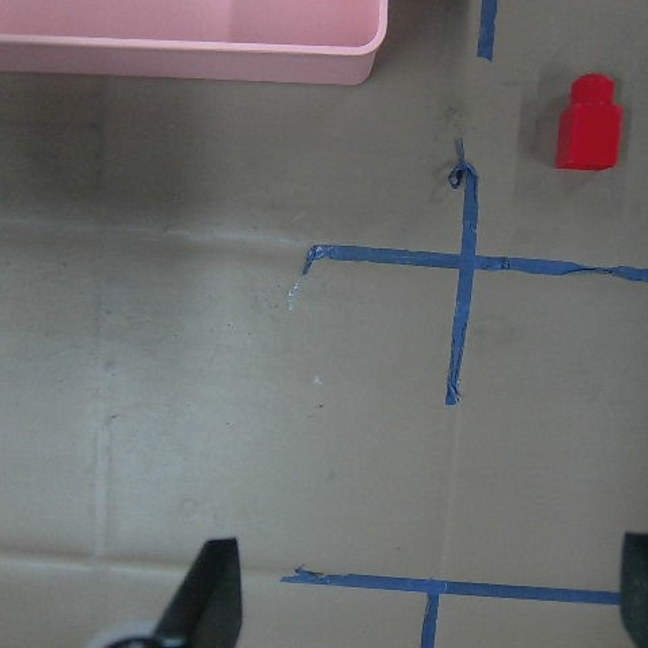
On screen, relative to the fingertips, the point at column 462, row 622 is lower.
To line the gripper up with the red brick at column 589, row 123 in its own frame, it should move 0.118 meters to the right and 0.156 meters up.
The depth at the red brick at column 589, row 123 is 0.392 meters.
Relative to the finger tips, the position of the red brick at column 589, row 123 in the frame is higher.
